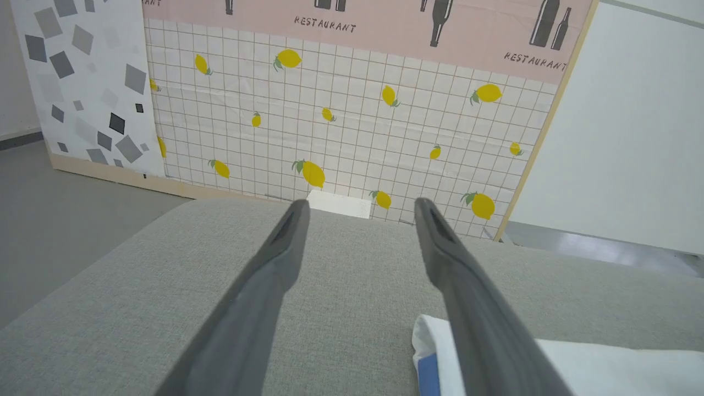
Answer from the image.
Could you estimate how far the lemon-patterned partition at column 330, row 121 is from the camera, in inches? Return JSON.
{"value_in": 34.3}

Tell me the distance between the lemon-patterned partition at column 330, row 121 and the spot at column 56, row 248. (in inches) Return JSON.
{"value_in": 36.1}

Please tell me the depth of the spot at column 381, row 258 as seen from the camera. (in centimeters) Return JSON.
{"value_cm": 35.7}

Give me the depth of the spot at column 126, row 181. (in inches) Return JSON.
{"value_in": 42.8}

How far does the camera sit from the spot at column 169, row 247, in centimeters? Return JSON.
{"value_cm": 33.1}

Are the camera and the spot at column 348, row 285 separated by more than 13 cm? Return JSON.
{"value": true}

